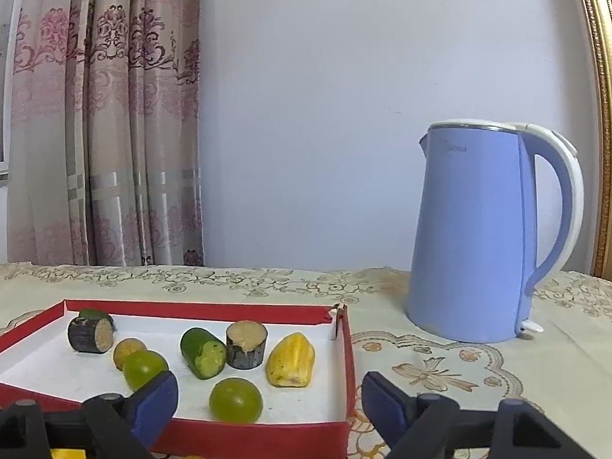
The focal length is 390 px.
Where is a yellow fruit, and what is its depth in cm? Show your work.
Location: (291, 361)
Edge pixels: (267, 359), (314, 359)
Size in the image = 314 - 267 = 47 px
True size ≈ 3.7 cm
Distance from the camera = focal length * true size / size in the image = 390 * 3.7 / 47 = 30.7 cm
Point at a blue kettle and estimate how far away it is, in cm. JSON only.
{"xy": [474, 274], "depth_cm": 35.2}
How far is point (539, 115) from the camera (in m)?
0.684
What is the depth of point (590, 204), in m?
0.646
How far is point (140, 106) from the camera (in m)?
1.023
